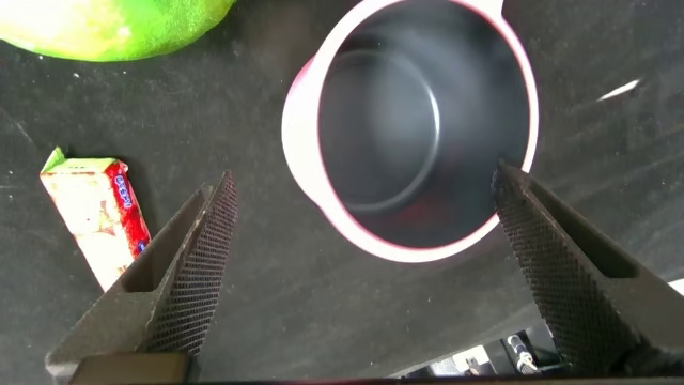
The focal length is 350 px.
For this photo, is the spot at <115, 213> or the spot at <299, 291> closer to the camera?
spot at <115, 213>

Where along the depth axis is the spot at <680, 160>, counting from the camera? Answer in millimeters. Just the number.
211

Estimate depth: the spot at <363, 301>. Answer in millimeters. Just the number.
244

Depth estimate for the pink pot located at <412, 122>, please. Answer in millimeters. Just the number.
165

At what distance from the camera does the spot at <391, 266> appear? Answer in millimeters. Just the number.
228

